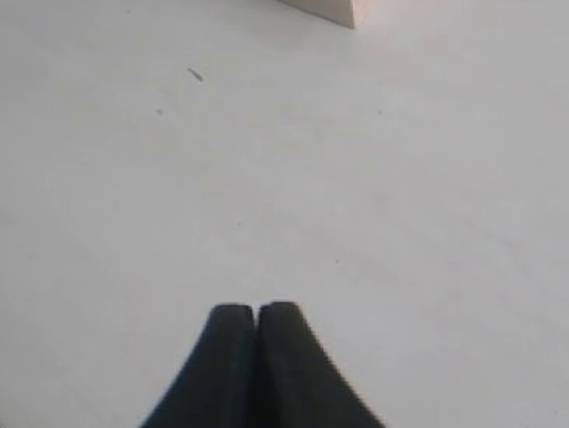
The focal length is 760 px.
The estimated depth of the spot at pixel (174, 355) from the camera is 15.1 in.
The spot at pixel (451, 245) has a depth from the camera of 15.0 in.
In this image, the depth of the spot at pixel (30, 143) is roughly 18.0 in.
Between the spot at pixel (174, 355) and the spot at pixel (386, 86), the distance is 7.2 in.
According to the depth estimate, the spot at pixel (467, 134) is 15.9 in from the camera.
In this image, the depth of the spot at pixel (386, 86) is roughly 16.8 in.
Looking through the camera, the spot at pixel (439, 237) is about 15.1 in away.
